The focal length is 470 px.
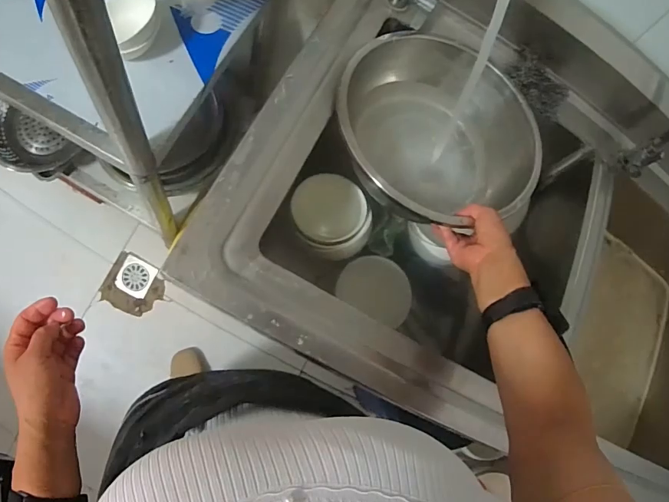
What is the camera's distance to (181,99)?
0.705 metres

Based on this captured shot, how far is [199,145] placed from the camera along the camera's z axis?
3.349 ft

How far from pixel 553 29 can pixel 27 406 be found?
0.783 m

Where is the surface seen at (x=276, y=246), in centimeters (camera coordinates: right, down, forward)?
(-9.8, -0.8, 79.8)

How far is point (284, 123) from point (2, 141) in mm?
868

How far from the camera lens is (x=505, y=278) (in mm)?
468

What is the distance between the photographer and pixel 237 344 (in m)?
1.271

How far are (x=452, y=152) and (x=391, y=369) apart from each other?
0.352 meters

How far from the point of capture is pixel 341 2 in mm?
619

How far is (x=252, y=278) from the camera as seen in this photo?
51.4cm

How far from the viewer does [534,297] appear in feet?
1.460

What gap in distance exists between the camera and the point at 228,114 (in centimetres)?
106.4

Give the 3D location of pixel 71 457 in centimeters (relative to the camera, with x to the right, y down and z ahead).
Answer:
(-21.3, 18.2, 32.7)

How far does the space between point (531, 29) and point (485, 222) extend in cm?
31.6

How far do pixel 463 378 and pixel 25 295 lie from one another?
116.0cm

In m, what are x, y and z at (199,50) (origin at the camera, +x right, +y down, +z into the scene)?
(-0.224, -0.342, 0.730)

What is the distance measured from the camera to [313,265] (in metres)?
0.759

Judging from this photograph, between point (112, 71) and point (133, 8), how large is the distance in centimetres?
28.3
